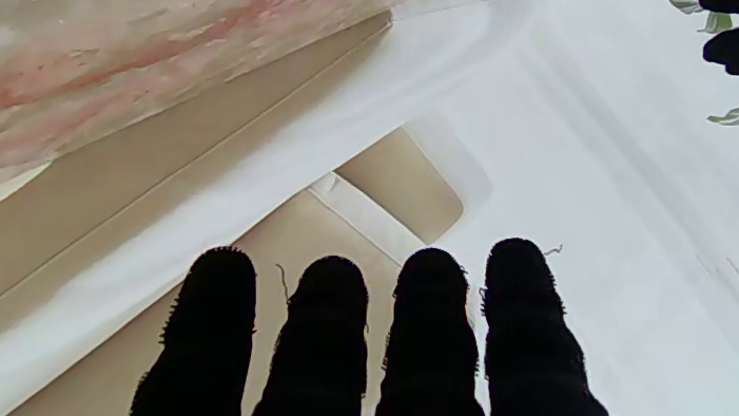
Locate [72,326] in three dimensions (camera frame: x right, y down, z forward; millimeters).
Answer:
(-225, 89, 475)

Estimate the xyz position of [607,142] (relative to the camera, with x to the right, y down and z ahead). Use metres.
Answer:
(0.298, -0.082, 0.690)

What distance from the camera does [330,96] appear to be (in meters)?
0.589

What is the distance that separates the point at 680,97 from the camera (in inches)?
29.17

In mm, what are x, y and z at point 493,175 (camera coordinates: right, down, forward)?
(140, -37, 635)

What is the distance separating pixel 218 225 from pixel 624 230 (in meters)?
0.464

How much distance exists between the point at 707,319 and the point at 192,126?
633mm

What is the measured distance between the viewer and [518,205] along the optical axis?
0.637 metres

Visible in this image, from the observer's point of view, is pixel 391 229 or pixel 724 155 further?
pixel 724 155

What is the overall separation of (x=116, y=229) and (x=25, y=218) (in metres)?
0.067

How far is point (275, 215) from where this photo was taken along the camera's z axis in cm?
55.4

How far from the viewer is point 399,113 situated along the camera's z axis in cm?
61.0

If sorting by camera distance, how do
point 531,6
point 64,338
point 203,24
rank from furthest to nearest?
point 531,6, point 64,338, point 203,24

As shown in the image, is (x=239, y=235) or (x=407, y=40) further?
(x=407, y=40)

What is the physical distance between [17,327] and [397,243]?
0.322m

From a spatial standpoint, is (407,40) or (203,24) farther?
(407,40)

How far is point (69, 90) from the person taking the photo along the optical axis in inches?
14.99

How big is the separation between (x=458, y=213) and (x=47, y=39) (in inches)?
16.29

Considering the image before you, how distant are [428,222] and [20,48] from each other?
15.58 inches

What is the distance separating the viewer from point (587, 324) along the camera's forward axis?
63.3 centimetres

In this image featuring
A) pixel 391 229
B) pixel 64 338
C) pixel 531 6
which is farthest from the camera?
pixel 531 6

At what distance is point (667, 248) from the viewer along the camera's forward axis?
0.687m

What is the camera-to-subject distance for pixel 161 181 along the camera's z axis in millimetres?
520
